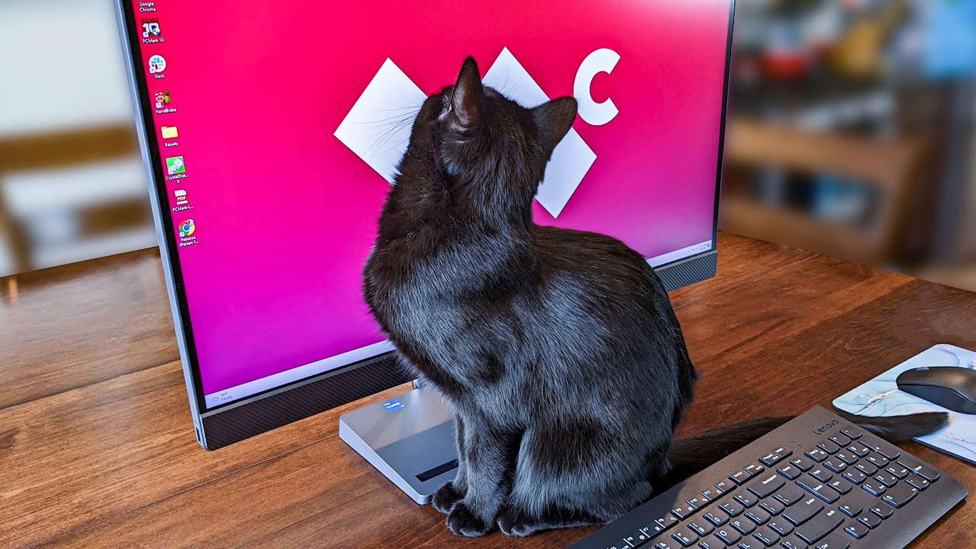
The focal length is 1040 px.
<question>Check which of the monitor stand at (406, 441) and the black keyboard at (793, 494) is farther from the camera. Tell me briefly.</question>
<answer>the monitor stand</answer>
